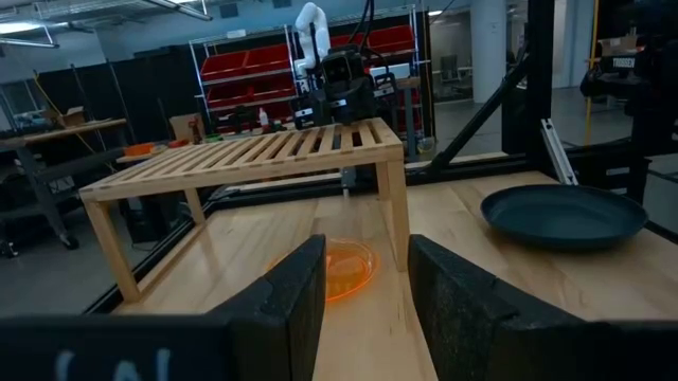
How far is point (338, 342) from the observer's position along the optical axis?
1.130 ft

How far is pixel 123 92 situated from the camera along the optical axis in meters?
4.160

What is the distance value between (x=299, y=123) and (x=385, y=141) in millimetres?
233

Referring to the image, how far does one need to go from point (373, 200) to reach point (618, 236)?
1.318 feet

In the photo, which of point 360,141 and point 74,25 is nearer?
point 360,141

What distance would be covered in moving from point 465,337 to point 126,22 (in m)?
5.459

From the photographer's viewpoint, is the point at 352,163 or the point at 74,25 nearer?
the point at 352,163

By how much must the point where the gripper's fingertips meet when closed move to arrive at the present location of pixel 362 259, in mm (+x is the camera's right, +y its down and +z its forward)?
(20, 75, 379)

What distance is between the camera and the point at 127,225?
3.133m

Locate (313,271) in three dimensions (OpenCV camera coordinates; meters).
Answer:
(-0.007, 0.018, 0.080)

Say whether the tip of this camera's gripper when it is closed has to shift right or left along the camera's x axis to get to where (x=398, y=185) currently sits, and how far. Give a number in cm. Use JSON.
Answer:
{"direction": "right", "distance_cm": 5.9}

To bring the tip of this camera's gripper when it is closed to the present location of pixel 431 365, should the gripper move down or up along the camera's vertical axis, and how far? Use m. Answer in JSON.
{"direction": "down", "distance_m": 0.133}

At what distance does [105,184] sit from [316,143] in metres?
0.276

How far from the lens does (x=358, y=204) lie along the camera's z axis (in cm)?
69.8

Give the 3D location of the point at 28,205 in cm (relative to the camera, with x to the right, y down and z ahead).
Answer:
(-323.8, 12.3, 350.5)

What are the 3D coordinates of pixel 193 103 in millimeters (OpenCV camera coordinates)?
(-1855, -1138, 4276)

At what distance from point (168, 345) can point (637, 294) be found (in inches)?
17.86

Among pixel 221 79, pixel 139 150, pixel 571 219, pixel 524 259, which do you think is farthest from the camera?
pixel 221 79

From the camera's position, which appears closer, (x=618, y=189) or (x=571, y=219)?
(x=571, y=219)

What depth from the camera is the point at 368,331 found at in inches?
13.89

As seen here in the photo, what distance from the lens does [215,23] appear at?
428.5 cm

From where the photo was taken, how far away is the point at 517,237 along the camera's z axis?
1.504 feet

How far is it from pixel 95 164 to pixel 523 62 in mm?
4007

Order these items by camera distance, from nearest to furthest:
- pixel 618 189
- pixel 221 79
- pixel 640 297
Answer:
pixel 640 297, pixel 618 189, pixel 221 79

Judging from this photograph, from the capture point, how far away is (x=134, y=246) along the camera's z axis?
3096 millimetres

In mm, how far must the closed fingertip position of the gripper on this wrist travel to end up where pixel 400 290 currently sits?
322

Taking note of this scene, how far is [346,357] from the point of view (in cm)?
32.5
